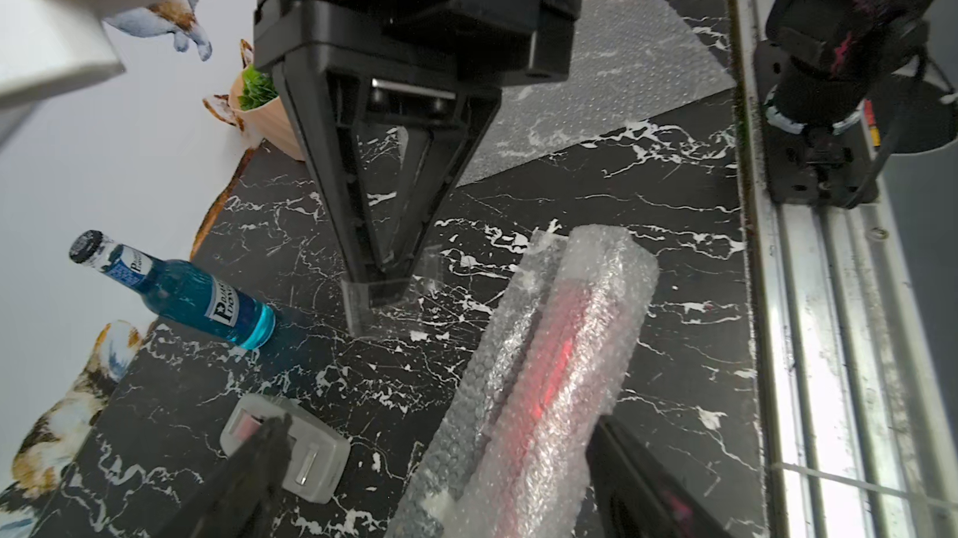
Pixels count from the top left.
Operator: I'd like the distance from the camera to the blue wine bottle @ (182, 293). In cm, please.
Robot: I'd estimate 37.6 centimetres.
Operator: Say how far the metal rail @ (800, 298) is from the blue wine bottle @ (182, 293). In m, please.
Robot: Close to 0.543 metres.
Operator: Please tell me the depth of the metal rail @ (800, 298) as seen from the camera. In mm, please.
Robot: 314 millimetres, roughly.
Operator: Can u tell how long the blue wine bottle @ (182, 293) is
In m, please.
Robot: Roughly 0.211 metres at its longest.
